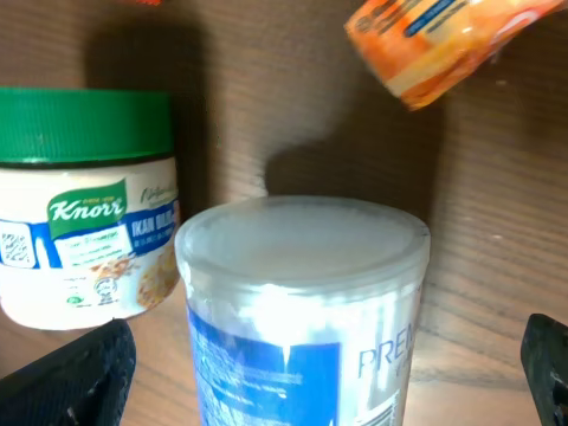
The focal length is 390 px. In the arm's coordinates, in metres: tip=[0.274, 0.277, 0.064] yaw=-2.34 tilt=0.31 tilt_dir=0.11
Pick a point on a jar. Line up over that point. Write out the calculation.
Jar: pixel (69, 148)
Spot straight below the gripper: (321, 352)
Offset right in the image: about -0.085 m
Offset up in the image: about 0.049 m
Image right, in the arm's axes = (cos(yaw), sin(yaw)) = (cos(-2.34), sin(-2.34)) = (-0.696, -0.718)
Image up, in the arm's axes = (-sin(yaw), cos(yaw)) = (0.718, -0.696)
Move = offset right * image right + offset up * image up = -0.085 * (-0.696, -0.718) + 0.049 * (0.718, -0.696) = (0.094, 0.027) m
Target = tip + move = (0.274, 0.277) + (0.094, 0.027) = (0.368, 0.304) m
Length of the move = sqrt(0.094^2 + 0.027^2) = 0.098 m
Lined up already (within 0.02 m)? 0.098 >= 0.02, so no
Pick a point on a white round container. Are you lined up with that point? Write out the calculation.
White round container: pixel (303, 265)
Spot straight below the gripper: (321, 352)
Offset right in the image: about -0.007 m
Offset up in the image: about 0.019 m
Image right, in the arm's axes = (cos(yaw), sin(yaw)) = (cos(-2.34), sin(-2.34)) = (-0.696, -0.718)
Image up, in the arm's axes = (-sin(yaw), cos(yaw)) = (0.718, -0.696)
Move = offset right * image right + offset up * image up = -0.007 * (-0.696, -0.718) + 0.019 * (0.718, -0.696) = (0.019, -0.008) m
Target = tip + move = (0.274, 0.277) + (0.019, -0.008) = (0.293, 0.269) m
Length of the move = sqrt(0.019^2 + (-0.008)^2) = 0.021 m
Lined up (within 0.02 m)? 0.021 >= 0.02, so no
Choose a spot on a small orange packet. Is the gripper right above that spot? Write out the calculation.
Small orange packet: pixel (424, 40)
Spot straight below the gripper: (321, 352)
Offset right in the image: about 0.021 m
Offset up in the image: about 0.075 m
Image right, in the arm's axes = (cos(yaw), sin(yaw)) = (cos(-2.34), sin(-2.34)) = (-0.696, -0.718)
Image up, in the arm's axes = (-sin(yaw), cos(yaw)) = (0.718, -0.696)
Move = offset right * image right + offset up * image up = 0.021 * (-0.696, -0.718) + 0.075 * (0.718, -0.696) = (0.039, -0.067) m
Target = tip + move = (0.274, 0.277) + (0.039, -0.067) = (0.313, 0.210) m
Length of the move = sqrt(0.039^2 + (-0.067)^2) = 0.078 m
Lined up (within 0.02 m)? 0.078 >= 0.02, so no
